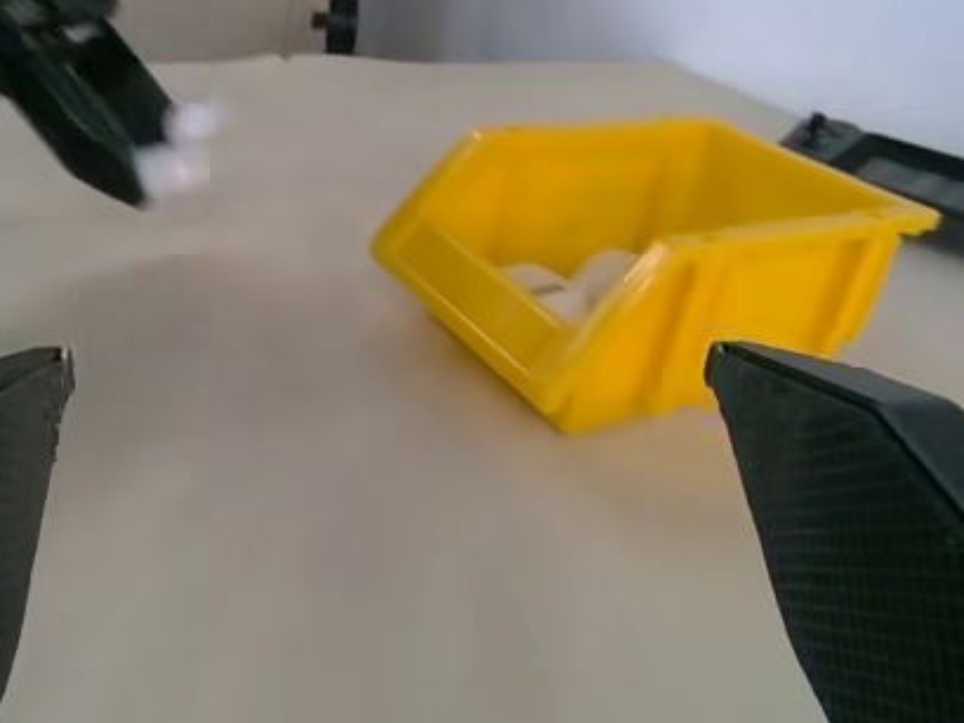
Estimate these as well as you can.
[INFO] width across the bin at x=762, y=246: 19.0 centimeters
